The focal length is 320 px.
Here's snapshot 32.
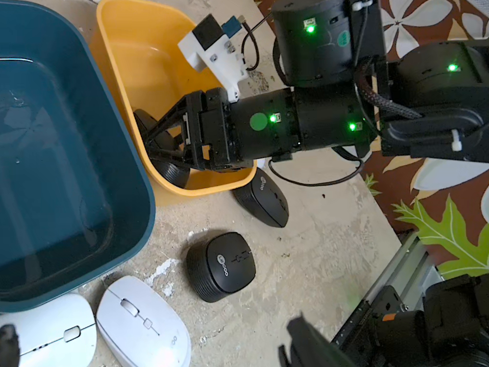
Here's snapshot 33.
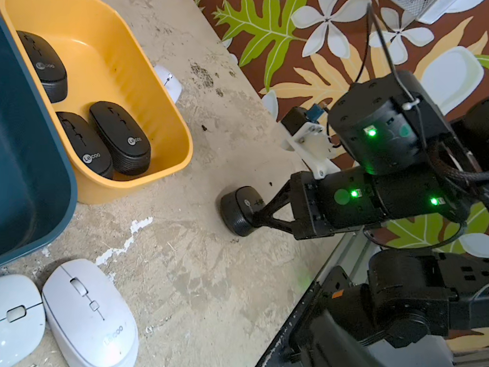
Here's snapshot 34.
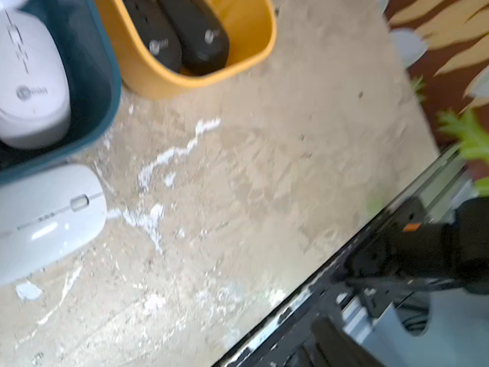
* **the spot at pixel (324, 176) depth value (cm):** 44.2
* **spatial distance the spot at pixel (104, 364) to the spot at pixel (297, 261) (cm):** 22.4
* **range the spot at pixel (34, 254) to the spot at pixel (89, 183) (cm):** 6.0
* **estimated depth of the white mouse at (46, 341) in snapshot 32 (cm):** 20.9
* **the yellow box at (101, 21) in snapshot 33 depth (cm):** 38.3
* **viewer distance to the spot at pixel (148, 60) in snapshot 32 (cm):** 43.0
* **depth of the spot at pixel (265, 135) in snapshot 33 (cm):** 66.7
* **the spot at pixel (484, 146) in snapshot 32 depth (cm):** 26.2
